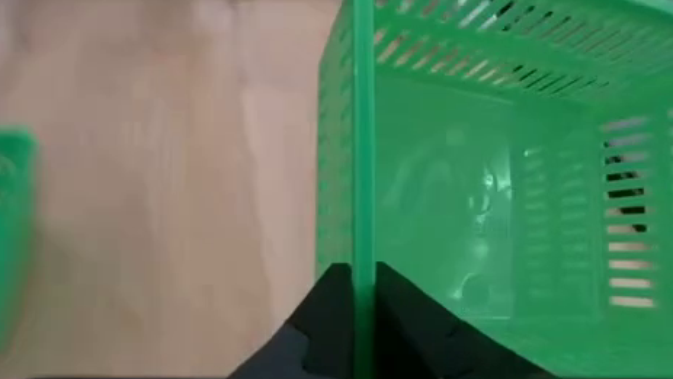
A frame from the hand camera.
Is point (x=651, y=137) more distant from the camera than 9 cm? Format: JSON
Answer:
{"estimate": true}
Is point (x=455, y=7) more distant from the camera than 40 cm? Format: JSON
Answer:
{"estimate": false}
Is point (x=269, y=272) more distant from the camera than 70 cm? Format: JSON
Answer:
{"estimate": false}
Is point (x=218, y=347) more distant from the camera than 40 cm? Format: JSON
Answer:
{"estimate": false}
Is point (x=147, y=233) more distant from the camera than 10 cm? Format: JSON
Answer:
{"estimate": true}
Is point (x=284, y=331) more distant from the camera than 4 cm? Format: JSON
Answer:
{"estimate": true}
